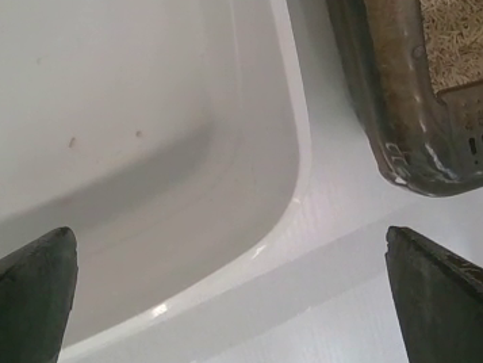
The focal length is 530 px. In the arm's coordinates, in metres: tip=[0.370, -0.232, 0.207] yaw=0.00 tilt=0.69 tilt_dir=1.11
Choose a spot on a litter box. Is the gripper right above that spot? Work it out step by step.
Litter box: at (452, 141)
Spot straight below the gripper: (128, 129)
Gap right in the image ≈ 0.176 m
Gap up in the image ≈ -0.007 m
Image right, in the arm's axes = (cos(yaw), sin(yaw)) = (cos(0.00), sin(0.00)) = (1.000, 0.000)
Image up, in the arm's axes = (-sin(yaw), cos(yaw)) = (0.000, 1.000)
Move = gap right × image right + gap up × image up = 0.176 × (1.000, 0.000) + (-0.007) × (0.000, 1.000) = (0.176, -0.007) m
Goal = tip + move = (0.370, -0.232) + (0.176, -0.007) = (0.546, -0.239) m
Distance to move = √(0.176² + (-0.007)²) = 0.176 m
Lined up (within 0.02 m)? 0.176 ≥ 0.02, so no
